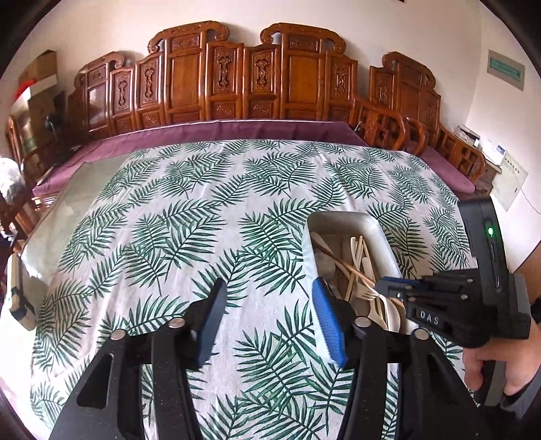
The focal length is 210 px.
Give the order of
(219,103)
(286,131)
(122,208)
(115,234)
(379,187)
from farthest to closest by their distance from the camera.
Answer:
1. (219,103)
2. (286,131)
3. (379,187)
4. (122,208)
5. (115,234)

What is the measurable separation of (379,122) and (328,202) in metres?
0.77

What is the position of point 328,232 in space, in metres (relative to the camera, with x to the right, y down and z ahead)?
(0.097, 0.004, 0.334)

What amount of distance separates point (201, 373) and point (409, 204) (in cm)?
53.9

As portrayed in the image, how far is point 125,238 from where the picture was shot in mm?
311

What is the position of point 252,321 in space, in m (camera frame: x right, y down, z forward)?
(-0.022, 0.112, 0.241)

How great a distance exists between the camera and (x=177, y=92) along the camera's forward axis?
952mm

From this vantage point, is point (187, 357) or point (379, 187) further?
point (379, 187)

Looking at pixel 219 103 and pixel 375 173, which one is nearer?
pixel 375 173

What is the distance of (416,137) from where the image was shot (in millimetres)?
723

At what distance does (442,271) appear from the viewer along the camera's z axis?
6.67 inches

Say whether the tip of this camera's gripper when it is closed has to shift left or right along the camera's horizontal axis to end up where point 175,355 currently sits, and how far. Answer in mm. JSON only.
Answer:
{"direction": "left", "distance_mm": 35}

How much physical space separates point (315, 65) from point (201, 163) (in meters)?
1.02

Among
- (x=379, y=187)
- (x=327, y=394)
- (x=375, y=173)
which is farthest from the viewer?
(x=375, y=173)

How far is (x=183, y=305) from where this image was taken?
24.5cm

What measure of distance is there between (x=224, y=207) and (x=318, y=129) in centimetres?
86.9

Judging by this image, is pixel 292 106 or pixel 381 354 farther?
pixel 292 106

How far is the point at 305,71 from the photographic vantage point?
0.95 m

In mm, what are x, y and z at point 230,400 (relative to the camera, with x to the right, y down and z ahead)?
(-43, 187, 170)

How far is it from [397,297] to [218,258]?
0.24m

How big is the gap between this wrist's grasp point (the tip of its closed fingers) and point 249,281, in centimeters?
15.6

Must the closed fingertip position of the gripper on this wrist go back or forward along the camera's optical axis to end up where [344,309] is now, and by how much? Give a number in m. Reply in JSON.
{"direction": "back", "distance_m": 0.038}

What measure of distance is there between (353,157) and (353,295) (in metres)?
0.45

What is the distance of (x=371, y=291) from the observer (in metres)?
0.26

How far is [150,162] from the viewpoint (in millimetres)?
496

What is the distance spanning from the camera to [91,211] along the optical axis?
1.163ft

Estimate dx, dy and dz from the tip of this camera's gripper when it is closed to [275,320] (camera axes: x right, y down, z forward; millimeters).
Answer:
(7, 78, 112)
